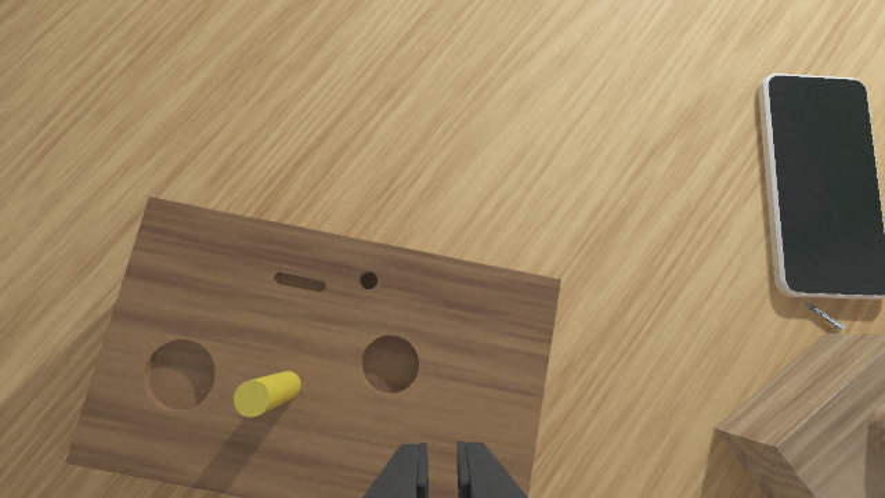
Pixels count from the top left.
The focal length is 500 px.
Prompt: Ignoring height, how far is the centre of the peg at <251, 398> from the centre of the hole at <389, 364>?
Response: 47 mm.

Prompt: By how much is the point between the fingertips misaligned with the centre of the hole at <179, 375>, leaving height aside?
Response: 115 mm.

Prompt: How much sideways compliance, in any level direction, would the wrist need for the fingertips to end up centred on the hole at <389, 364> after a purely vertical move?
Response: 30 mm.

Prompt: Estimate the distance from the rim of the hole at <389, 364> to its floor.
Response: 8 mm.

